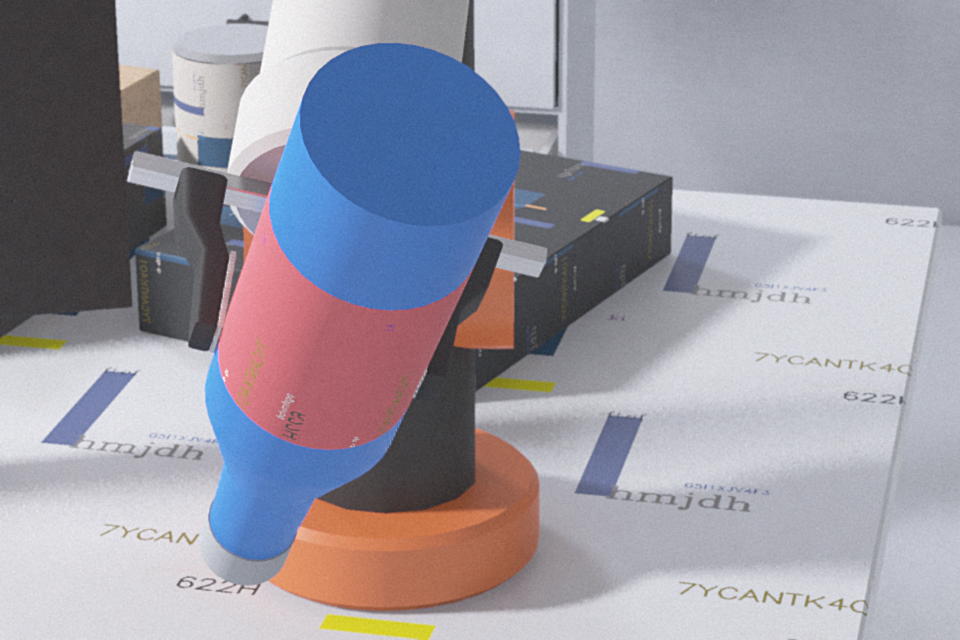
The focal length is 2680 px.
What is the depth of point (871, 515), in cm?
124.5
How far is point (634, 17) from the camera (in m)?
4.34
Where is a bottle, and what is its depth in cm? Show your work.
Location: (348, 287)
Edge pixels: (238, 282), (433, 353)
Span in pixels = sqrt((433 - 238)^2 + (353 - 282)^2) = 208 px
Actual span ≈ 5.9 cm
Depth = focal length * actual span / span in pixels = 2680 * 5.9 / 208 = 76.0 cm
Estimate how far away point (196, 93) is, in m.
1.57
